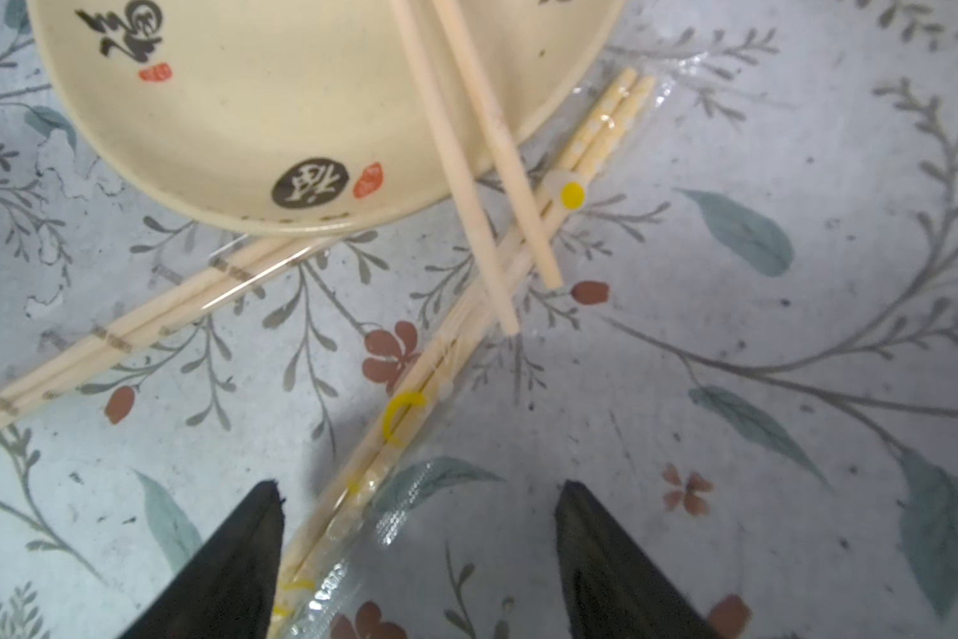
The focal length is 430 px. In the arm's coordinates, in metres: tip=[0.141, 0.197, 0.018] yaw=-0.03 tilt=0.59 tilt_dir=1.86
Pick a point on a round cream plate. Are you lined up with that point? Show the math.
Round cream plate: at (209, 7)
Spot straight below the gripper: (429, 493)
Error right in the picture ≈ -0.061 m
Error up in the picture ≈ 0.117 m
Picture right, in the arm's axes = (cos(yaw), sin(yaw)) = (cos(-0.03), sin(-0.03)) = (1.000, -0.030)
Picture up, in the arm's axes = (-sin(yaw), cos(yaw)) = (0.030, 1.000)
Move = error right * picture right + error up * picture up = -0.061 * (1.000, -0.030) + 0.117 * (0.030, 1.000) = (-0.057, 0.119) m
New position = tip + move = (0.141, 0.197) + (-0.057, 0.119) = (0.084, 0.316) m
Length of the move = sqrt((-0.057)^2 + 0.119^2) = 0.132 m
Lined up (within 0.02 m)? 0.132 >= 0.02, so no
